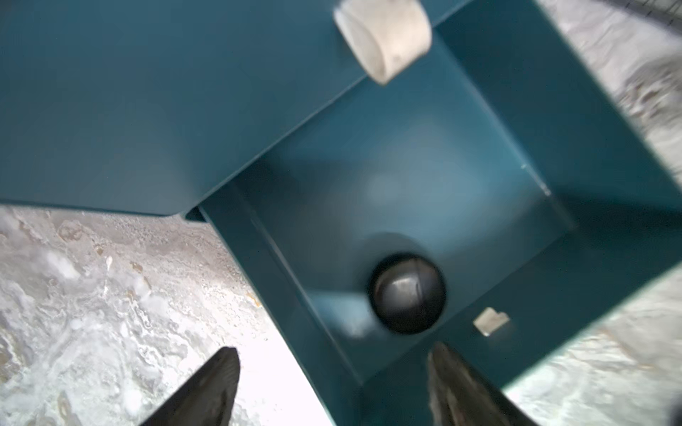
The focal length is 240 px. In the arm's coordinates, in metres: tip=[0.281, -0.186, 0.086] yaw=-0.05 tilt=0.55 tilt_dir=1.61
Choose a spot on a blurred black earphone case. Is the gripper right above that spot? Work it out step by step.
Blurred black earphone case: at (407, 293)
Going straight down, the gripper lands at: (341, 303)
Gap right in the picture ≈ 0.041 m
Gap up in the picture ≈ 0.011 m
Picture right, in the arm's axes = (cos(yaw), sin(yaw)) = (cos(-0.05), sin(-0.05)) = (0.999, -0.050)
Picture up, in the arm's axes = (-sin(yaw), cos(yaw)) = (0.050, 0.999)
Move = gap right × picture right + gap up × picture up = 0.041 × (0.999, -0.050) + 0.011 × (0.050, 0.999) = (0.042, 0.009) m
Goal = tip + move = (0.281, -0.186) + (0.042, 0.009) = (0.323, -0.177) m
Distance to move = √(0.042² + 0.009²) = 0.043 m
Lined up (within 0.02 m)? 0.043 ≥ 0.02, so no
